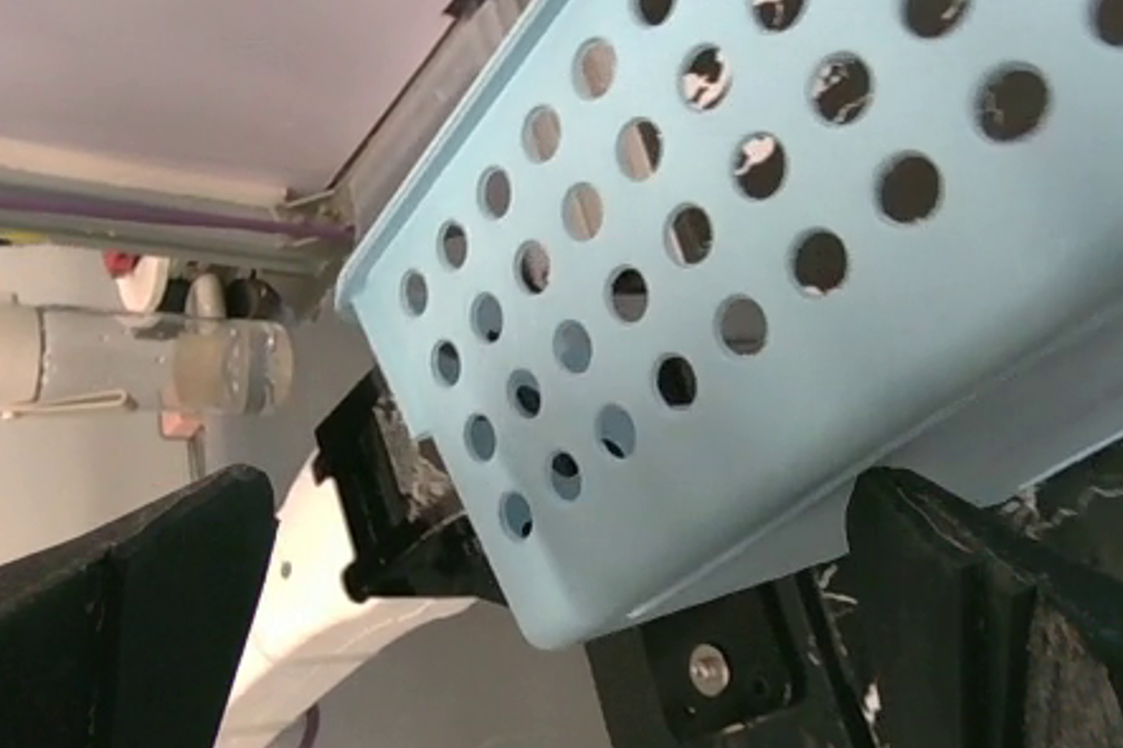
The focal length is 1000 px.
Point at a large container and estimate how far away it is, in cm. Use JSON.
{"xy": [29, 358], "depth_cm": 59.0}
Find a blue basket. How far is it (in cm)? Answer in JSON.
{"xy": [951, 112], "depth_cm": 11.1}
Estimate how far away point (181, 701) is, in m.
0.113
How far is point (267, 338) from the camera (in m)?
0.713
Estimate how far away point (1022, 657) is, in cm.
9.0
